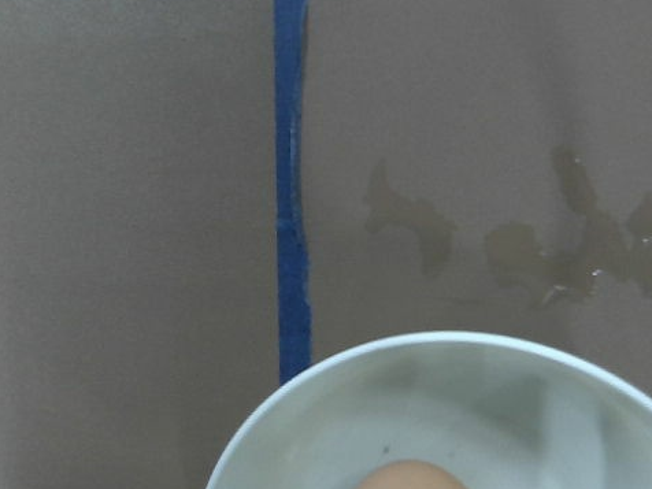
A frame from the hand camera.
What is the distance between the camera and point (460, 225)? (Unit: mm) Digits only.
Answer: 172
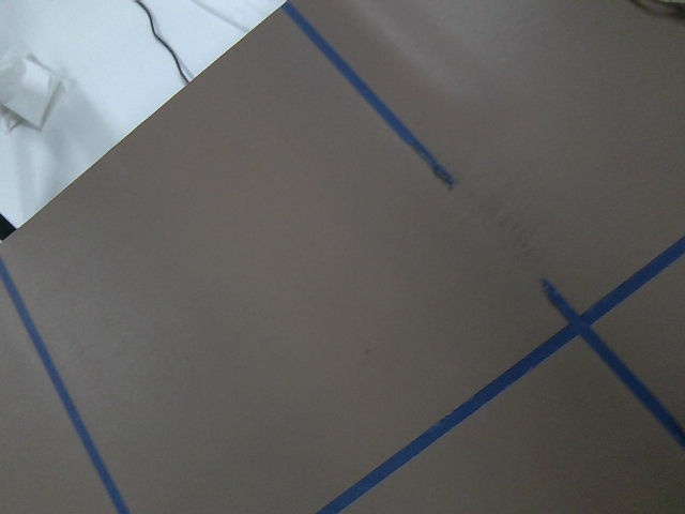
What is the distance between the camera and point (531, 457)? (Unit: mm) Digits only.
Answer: 378
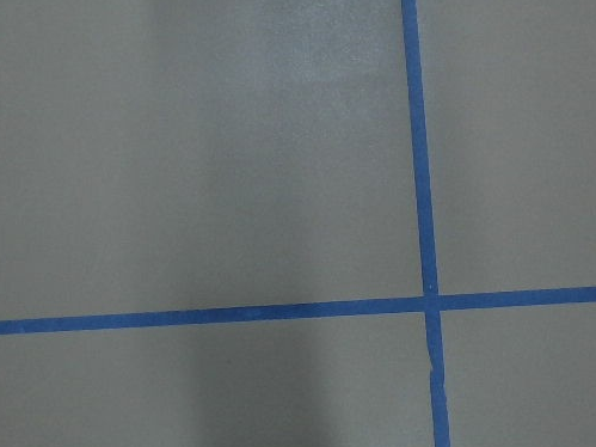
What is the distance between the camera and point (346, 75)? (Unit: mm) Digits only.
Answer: 390
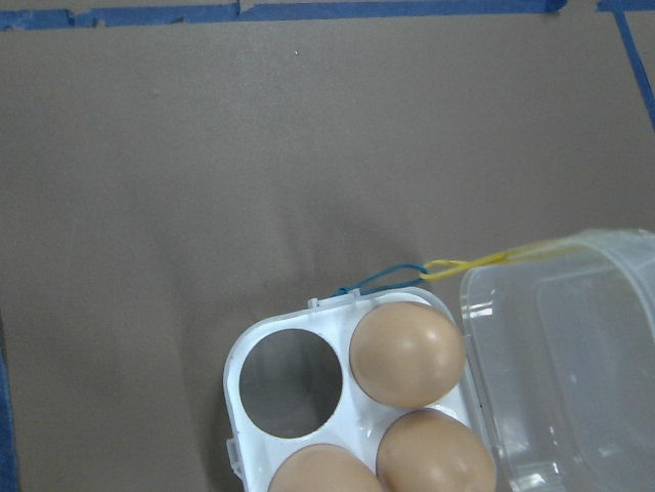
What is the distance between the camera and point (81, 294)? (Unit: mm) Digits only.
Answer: 204
